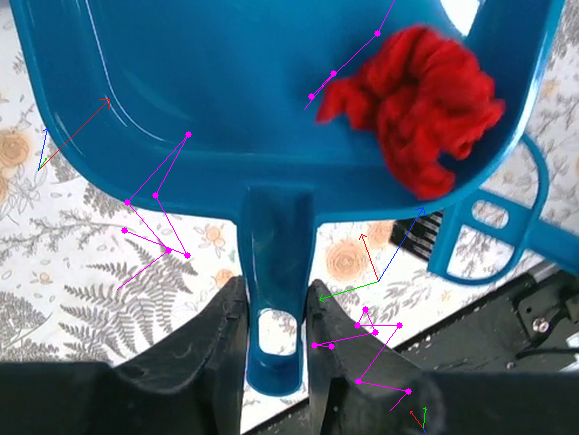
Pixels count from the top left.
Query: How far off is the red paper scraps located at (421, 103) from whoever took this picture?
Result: ~107 mm
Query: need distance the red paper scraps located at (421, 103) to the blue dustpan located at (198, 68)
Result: ~58 mm
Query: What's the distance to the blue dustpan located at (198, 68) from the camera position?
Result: ~120 mm
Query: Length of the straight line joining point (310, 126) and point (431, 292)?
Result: ~372 mm
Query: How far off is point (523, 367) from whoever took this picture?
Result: ~483 mm
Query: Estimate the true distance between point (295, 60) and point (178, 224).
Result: ~311 mm
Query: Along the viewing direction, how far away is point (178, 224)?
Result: ~409 mm
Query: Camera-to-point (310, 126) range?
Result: ~124 mm
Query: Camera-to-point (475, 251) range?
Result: ~452 mm
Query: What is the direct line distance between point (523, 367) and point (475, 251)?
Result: ~145 mm
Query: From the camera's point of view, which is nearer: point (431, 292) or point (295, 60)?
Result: point (295, 60)
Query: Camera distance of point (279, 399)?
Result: ~462 mm
